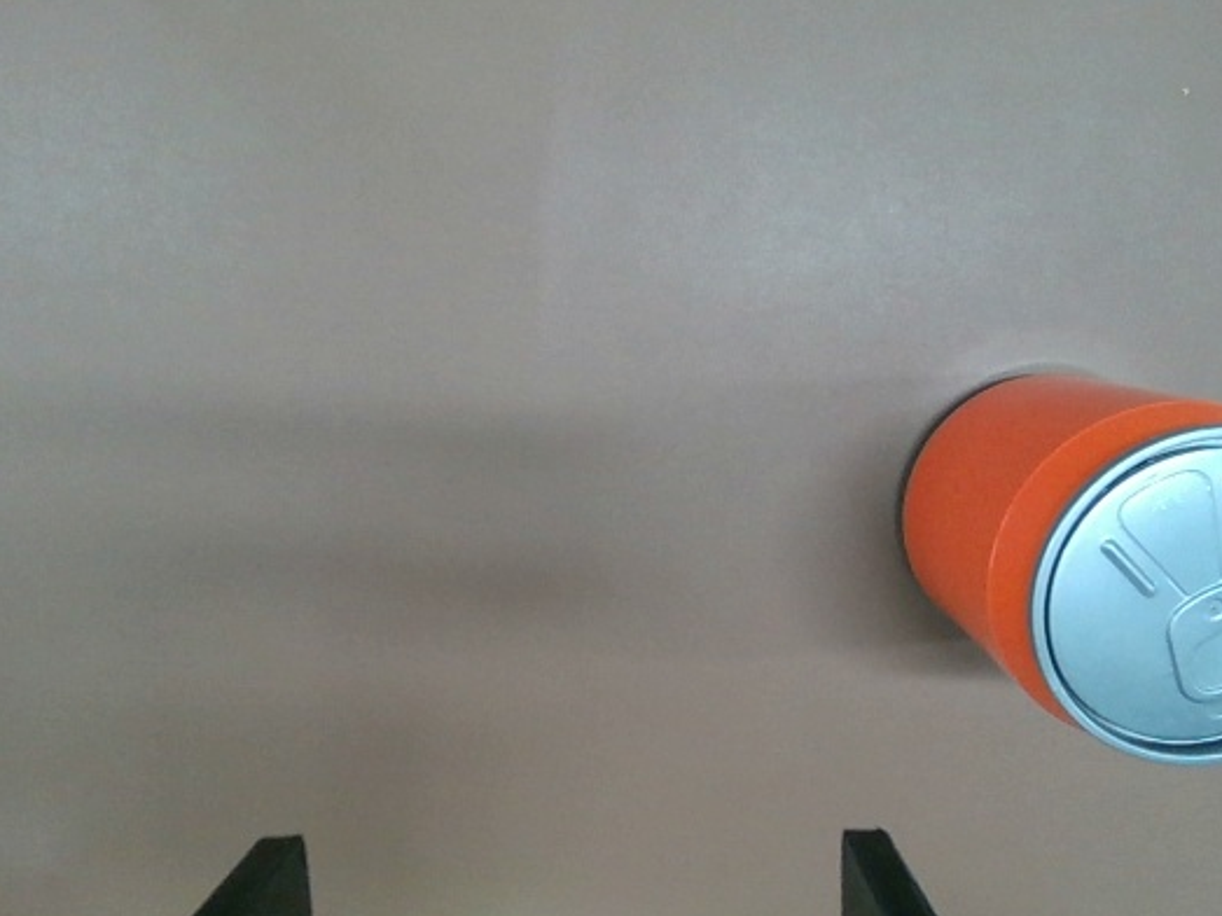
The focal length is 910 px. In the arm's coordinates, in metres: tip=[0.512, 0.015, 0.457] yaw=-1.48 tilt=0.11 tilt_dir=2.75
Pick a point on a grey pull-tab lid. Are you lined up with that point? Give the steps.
Grey pull-tab lid: at (1204, 583)
Spot straight below the gripper: (648, 459)
Offset right in the picture ≈ 0.264 m
Offset up in the picture ≈ -0.028 m
Picture right, in the arm's axes = (cos(yaw), sin(yaw)) = (cos(-1.48), sin(-1.48)) = (0.091, -0.996)
Picture up, in the arm's axes = (-sin(yaw), cos(yaw)) = (0.996, 0.091)
Move = offset right × picture right + offset up × picture up = 0.264 × (0.091, -0.996) + (-0.028) × (0.996, 0.091) = (-0.004, -0.265) m
Goal = tip + move = (0.512, 0.015) + (-0.004, -0.265) = (0.508, -0.250) m
Distance to move = √((-0.004)² + (-0.265)²) = 0.265 m
Lined up (within 0.02 m)? 0.265 ≥ 0.02, so no
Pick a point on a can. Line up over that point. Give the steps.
Can: at (1157, 557)
Spot straight below the gripper: (648, 459)
Offset right in the picture ≈ 0.240 m
Offset up in the picture ≈ -0.016 m
Picture right, in the arm's axes = (cos(yaw), sin(yaw)) = (cos(-1.48), sin(-1.48)) = (0.091, -0.996)
Picture up, in the arm's axes = (-sin(yaw), cos(yaw)) = (0.996, 0.091)
Move = offset right × picture right + offset up × picture up = 0.240 × (0.091, -0.996) + (-0.016) × (0.996, 0.091) = (0.006, -0.240) m
Goal = tip + move = (0.512, 0.015) + (0.006, -0.240) = (0.518, -0.225) m
Distance to move = √(0.006² + (-0.240)²) = 0.240 m
Lined up already (within 0.02 m)? 0.240 ≥ 0.02, so no
